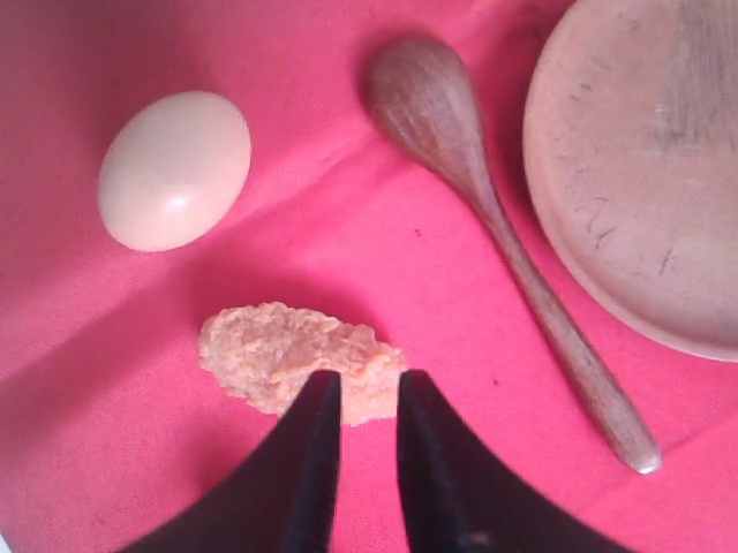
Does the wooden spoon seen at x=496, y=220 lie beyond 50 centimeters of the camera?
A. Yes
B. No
B. No
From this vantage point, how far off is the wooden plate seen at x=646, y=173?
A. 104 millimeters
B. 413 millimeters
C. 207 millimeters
C. 207 millimeters
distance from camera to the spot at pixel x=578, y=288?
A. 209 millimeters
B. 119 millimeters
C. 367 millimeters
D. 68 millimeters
A. 209 millimeters
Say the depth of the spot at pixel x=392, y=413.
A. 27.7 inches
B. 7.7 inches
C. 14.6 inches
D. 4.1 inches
B. 7.7 inches
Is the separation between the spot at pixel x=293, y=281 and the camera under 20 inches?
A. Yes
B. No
A. Yes
